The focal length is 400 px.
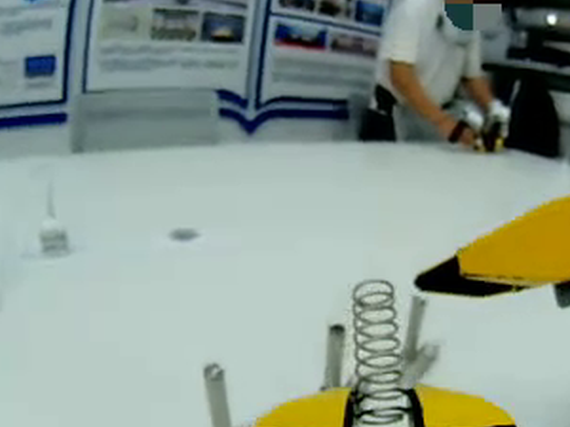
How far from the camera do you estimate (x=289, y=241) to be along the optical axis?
0.521 meters

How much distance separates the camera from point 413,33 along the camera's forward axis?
134.7 centimetres

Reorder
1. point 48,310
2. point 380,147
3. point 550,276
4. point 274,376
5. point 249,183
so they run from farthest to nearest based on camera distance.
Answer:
point 380,147 → point 249,183 → point 48,310 → point 274,376 → point 550,276

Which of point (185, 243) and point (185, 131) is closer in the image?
point (185, 243)

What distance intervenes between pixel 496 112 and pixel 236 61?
1465 millimetres

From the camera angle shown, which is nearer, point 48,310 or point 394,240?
point 48,310

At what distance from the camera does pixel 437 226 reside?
601 millimetres

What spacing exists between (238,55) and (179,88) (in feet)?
1.289

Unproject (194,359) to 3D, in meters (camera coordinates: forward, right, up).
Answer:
(0.295, -0.074, -0.112)

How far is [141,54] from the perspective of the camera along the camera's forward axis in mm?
1943

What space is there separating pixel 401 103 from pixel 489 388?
1417mm

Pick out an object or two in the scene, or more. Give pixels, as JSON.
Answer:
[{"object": "spring", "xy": [375, 346]}]

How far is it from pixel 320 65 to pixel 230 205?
209.6 cm

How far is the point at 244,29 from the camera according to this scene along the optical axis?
7.103ft

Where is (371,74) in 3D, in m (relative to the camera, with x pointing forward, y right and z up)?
(2.710, 0.593, 0.994)

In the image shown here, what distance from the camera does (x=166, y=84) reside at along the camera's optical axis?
81.65 inches

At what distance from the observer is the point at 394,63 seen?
140.3 centimetres

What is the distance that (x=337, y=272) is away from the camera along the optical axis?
1.460ft
